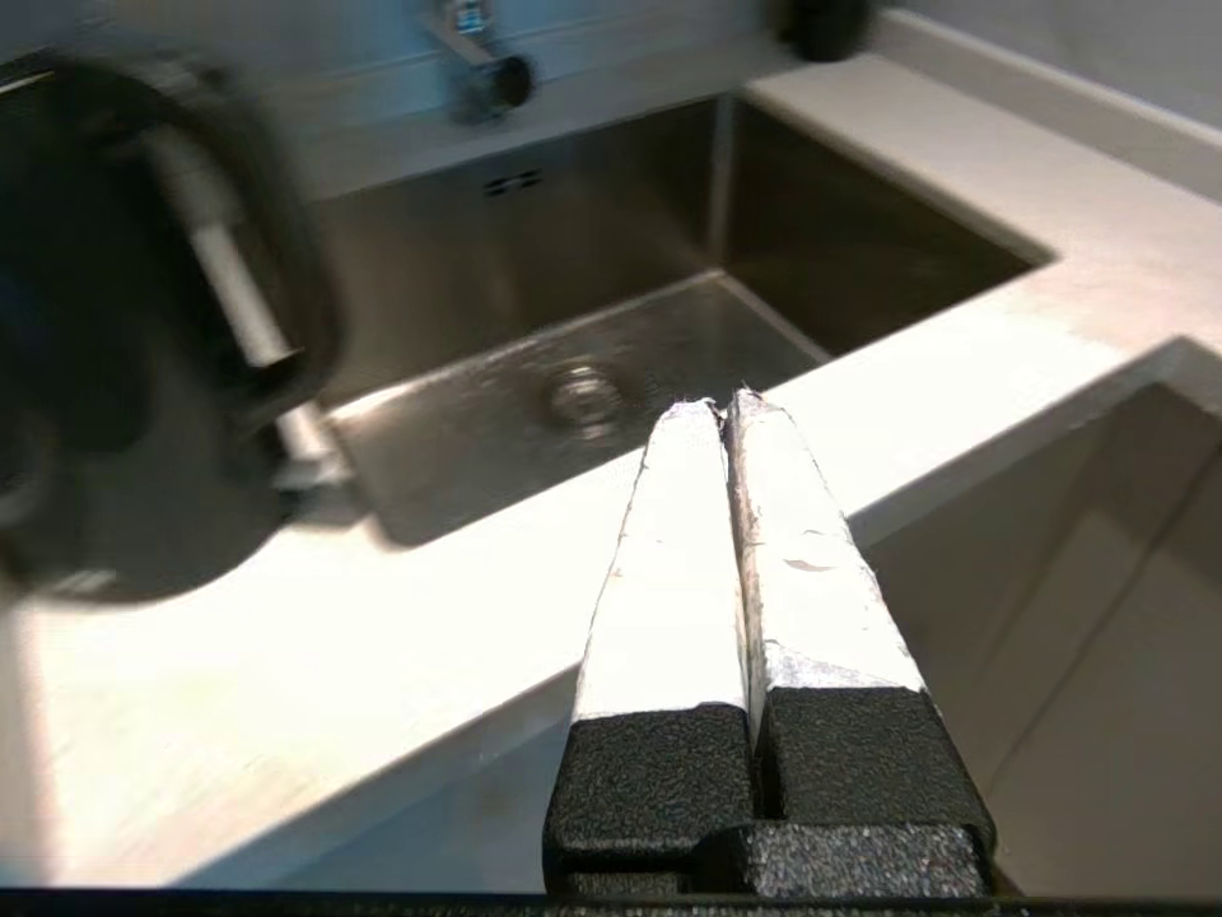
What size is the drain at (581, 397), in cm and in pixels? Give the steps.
True size ≈ 7.9 cm
Edges: (550, 382), (619, 416)
Size in pixels = √((619 − 550)² + (416 − 382)²) = 77 px
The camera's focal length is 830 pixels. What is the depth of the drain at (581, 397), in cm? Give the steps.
Depth = focal length × true size / size in pixels = 830 × 7.9 / 77 = 85.2 cm
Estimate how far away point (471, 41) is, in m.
0.666
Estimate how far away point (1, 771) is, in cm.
29.7
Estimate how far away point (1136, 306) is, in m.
0.543
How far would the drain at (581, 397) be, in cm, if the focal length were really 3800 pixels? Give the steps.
Depth = focal length × true size / size in pixels = 3800 × 7.9 / 77 = 389.9 cm
